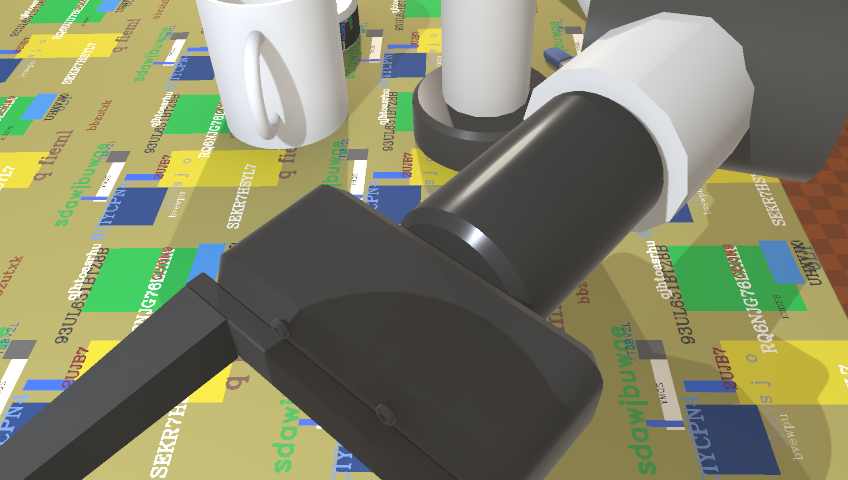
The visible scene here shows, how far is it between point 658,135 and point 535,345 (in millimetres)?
83

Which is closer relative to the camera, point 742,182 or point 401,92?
point 742,182

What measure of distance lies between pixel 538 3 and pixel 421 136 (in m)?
0.243

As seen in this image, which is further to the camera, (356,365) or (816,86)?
(816,86)

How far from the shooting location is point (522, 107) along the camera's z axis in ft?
1.634

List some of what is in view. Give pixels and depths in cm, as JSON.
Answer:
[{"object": "plug", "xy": [557, 57], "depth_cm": 59.2}]

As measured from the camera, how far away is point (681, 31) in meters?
0.229

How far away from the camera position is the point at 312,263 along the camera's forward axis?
0.184 m

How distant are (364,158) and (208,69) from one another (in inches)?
7.14

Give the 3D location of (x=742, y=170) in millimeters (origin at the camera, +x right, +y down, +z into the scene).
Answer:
(113, -25, 267)

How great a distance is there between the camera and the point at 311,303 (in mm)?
176

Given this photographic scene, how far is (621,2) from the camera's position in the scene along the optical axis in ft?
0.788

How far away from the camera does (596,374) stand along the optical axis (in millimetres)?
166

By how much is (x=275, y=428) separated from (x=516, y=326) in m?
0.230

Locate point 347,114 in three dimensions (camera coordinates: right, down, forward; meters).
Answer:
(-0.057, -0.093, 0.558)

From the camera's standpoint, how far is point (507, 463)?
150 millimetres

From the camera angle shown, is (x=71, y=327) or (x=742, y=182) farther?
(x=742, y=182)

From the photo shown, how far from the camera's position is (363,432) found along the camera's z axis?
6.35 inches
